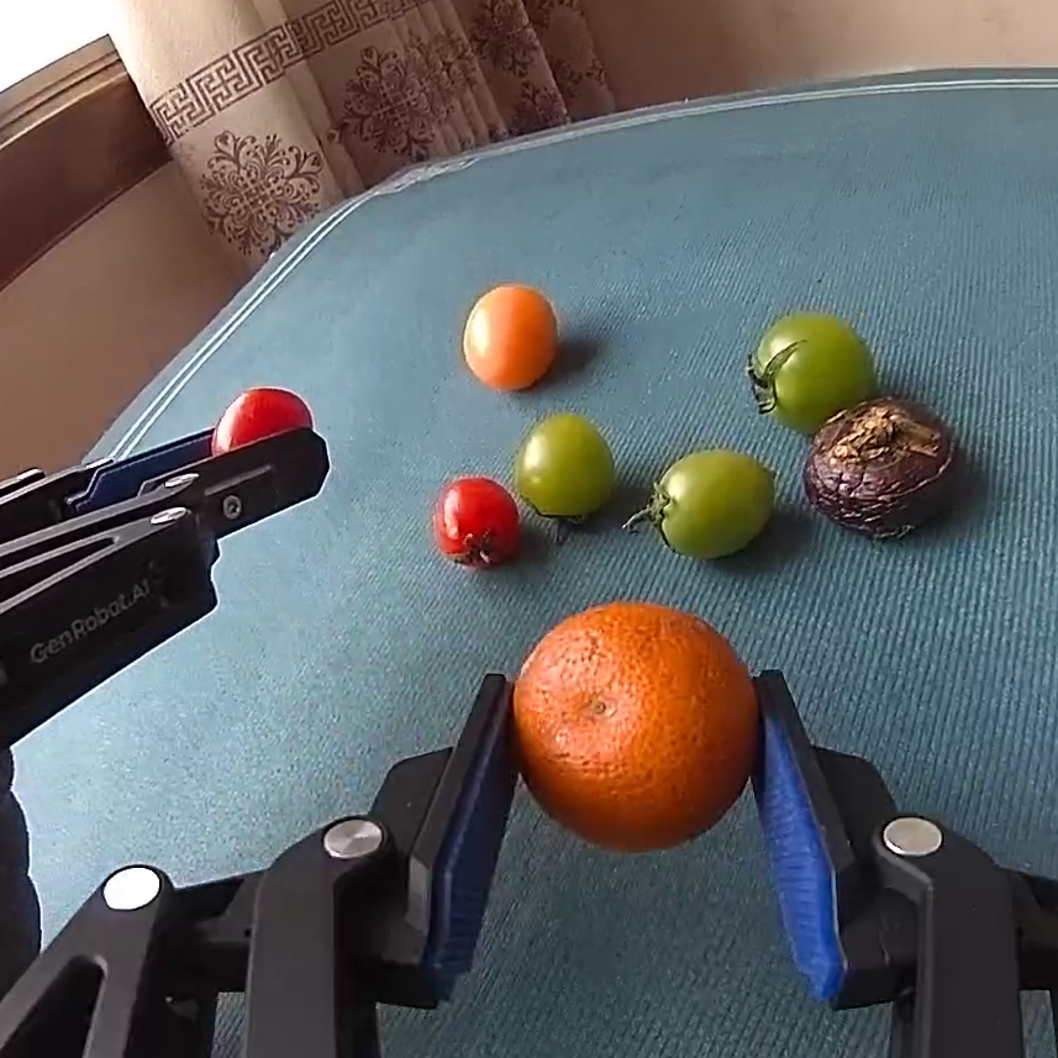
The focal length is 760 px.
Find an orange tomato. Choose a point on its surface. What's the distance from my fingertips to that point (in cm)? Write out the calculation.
Where the fingertips would meet: pixel (639, 710), depth ≈ 12.9 cm
Orange tomato: pixel (512, 322), depth ≈ 27.5 cm
Ahead = object depth - fingertip depth = 27.5 - 12.9 = 14.6 cm
Right of the fingertips ≈ -4.6 cm
Down from the fingertips ≈ -10.3 cm
Total distance = sqrt(ahead^2 + right^2 + down^2) = sqrt(14.6^2 + (-4.6)^2 + (-10.3)^2) = 18.5 cm
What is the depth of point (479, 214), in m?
0.44
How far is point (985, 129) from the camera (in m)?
0.34
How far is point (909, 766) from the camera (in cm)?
14.7
